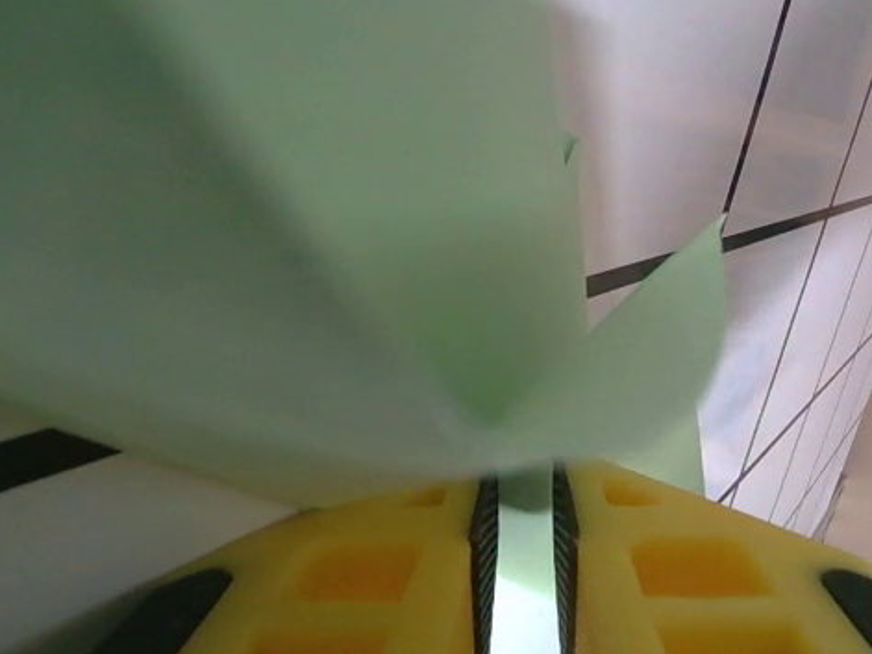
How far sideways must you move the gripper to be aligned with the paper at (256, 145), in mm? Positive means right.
-22
